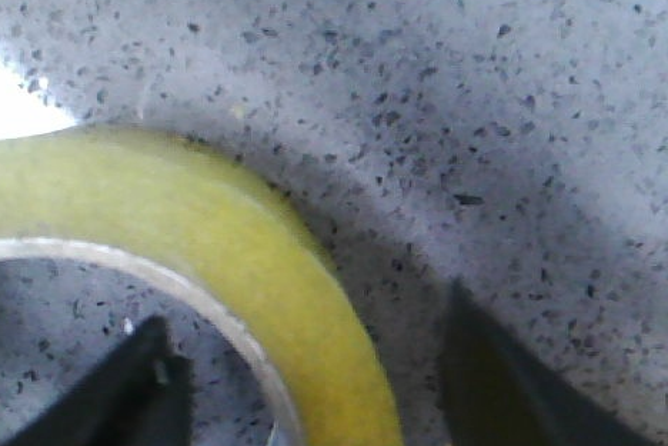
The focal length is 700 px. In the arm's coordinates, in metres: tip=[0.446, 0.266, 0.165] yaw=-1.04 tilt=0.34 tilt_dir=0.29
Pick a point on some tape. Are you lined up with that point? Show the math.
Tape: pixel (149, 205)
Going straight down, the gripper lands at: (316, 363)
Error right in the picture ≈ -0.025 m
Error up in the picture ≈ 0.029 m
Picture right, in the arm's axes = (cos(yaw), sin(yaw)) = (cos(-1.04), sin(-1.04)) = (0.506, -0.862)
Picture up, in the arm's axes = (-sin(yaw), cos(yaw)) = (0.862, 0.506)
Move = error right · picture right + error up · picture up = -0.025 · (0.506, -0.862) + 0.029 · (0.862, 0.506) = (0.012, 0.036) m
Goal = tip + move = (0.446, 0.266) + (0.012, 0.036) = (0.458, 0.302) m
Distance to move = √(0.012² + 0.036²) = 0.038 m
Lined up (within 0.02 m)? 0.038 ≥ 0.02, so no
